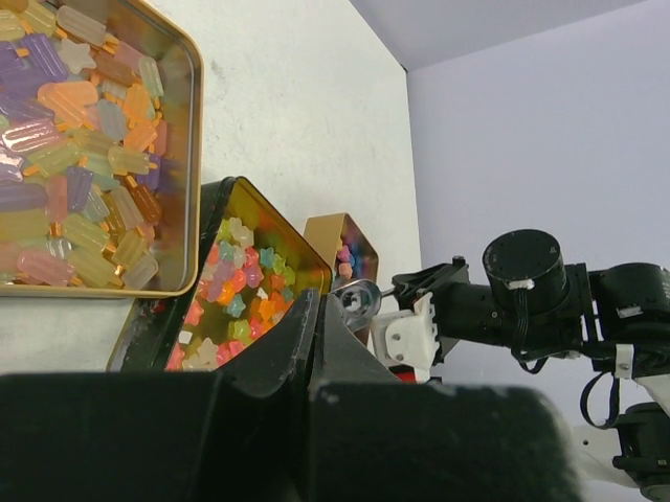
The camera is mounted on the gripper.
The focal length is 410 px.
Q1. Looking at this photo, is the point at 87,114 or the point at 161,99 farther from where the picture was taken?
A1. the point at 161,99

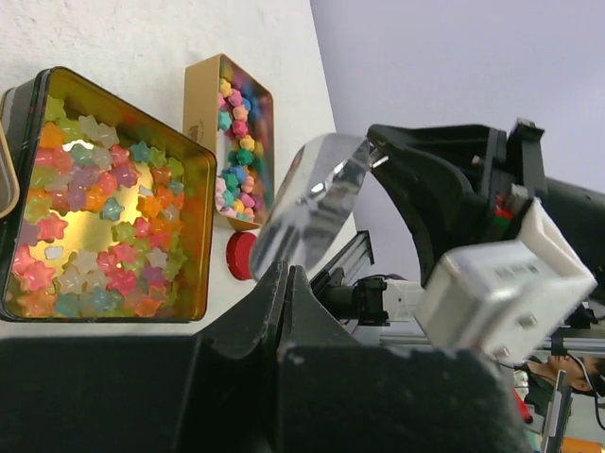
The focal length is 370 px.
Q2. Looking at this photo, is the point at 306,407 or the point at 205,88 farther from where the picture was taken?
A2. the point at 205,88

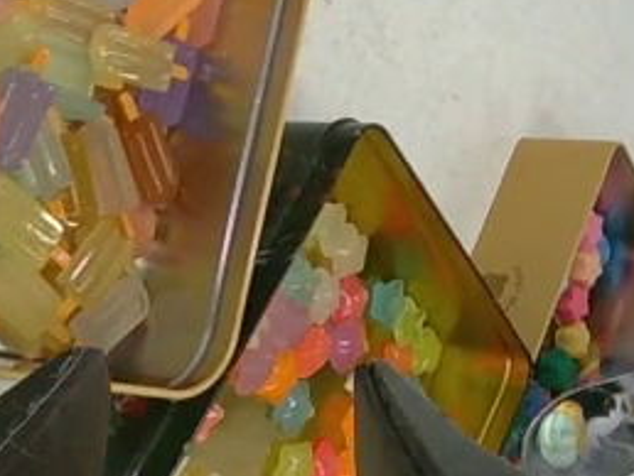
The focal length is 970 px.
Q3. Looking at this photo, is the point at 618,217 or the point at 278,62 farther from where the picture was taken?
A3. the point at 618,217

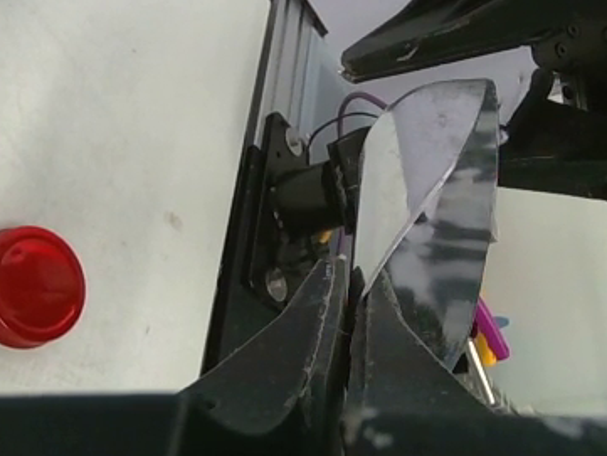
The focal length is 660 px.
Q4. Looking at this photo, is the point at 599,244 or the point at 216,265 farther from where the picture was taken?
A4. the point at 599,244

